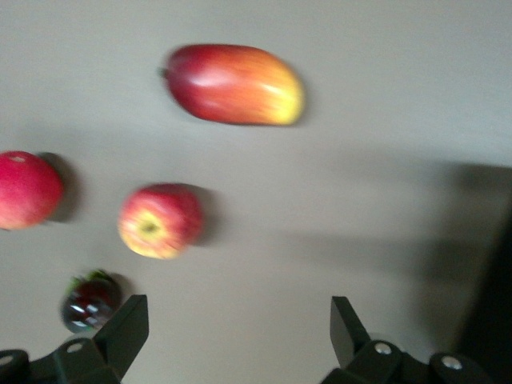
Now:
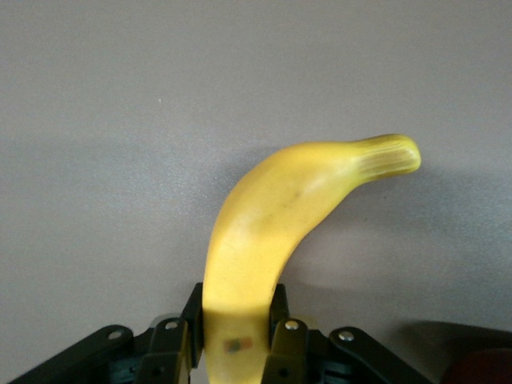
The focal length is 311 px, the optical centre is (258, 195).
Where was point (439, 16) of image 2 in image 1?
out of view
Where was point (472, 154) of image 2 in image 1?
out of view
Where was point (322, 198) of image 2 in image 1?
out of view
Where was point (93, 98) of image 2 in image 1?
out of view
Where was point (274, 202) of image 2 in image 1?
out of view
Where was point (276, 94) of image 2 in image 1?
out of view
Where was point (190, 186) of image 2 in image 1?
out of view
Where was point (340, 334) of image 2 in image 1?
on the gripper
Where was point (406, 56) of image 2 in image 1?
out of view
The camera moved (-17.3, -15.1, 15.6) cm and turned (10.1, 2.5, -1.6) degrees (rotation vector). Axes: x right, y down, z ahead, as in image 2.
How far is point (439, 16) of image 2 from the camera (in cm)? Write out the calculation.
Same point in image 1: out of view, so can't triangulate
Depth: about 15.6 cm
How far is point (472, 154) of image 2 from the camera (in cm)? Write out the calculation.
Same point in image 1: out of view, so can't triangulate
Depth: about 15.5 cm
